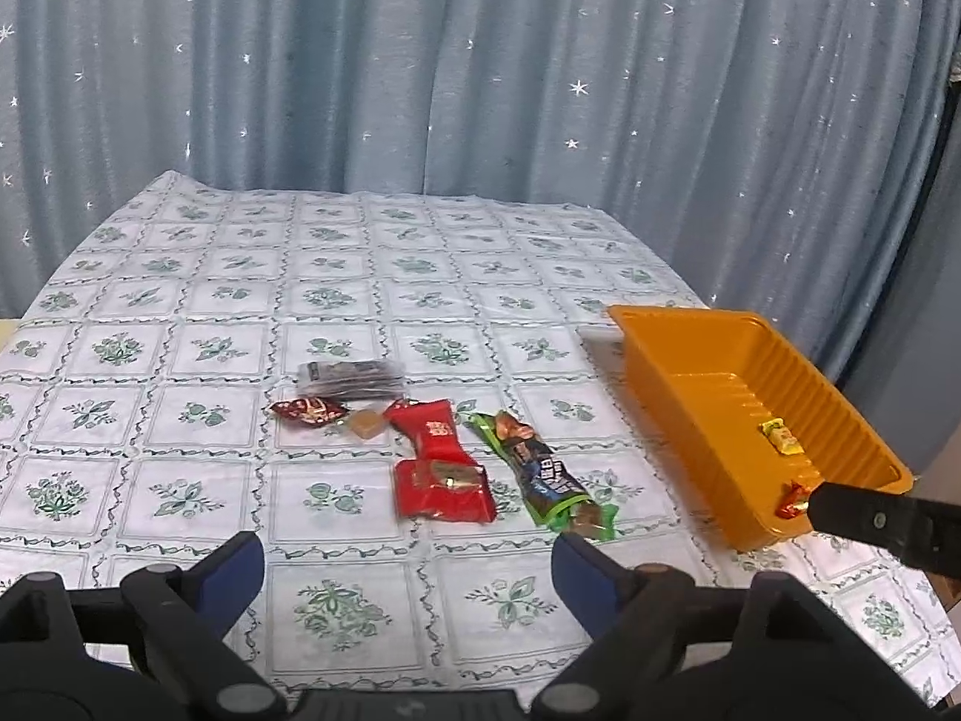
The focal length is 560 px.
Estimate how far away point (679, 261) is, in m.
1.070
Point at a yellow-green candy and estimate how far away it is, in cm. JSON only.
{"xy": [782, 437], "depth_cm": 43.8}
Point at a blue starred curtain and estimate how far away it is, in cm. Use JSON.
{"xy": [348, 70], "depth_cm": 76.6}
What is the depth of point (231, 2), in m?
0.652
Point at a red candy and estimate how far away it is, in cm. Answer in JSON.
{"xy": [793, 499], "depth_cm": 37.4}
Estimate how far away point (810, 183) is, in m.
0.990
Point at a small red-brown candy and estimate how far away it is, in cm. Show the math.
Pixel: (308, 411)
Edge pixels: (271, 407), (345, 417)
Apparent size = √((345 - 271)² + (417 - 407)²) = 75 px
Physical size ≈ 5.7 cm
Distance from the camera = focal length × physical size / apparent size = 560 × 5.7 / 75 = 42.6 cm
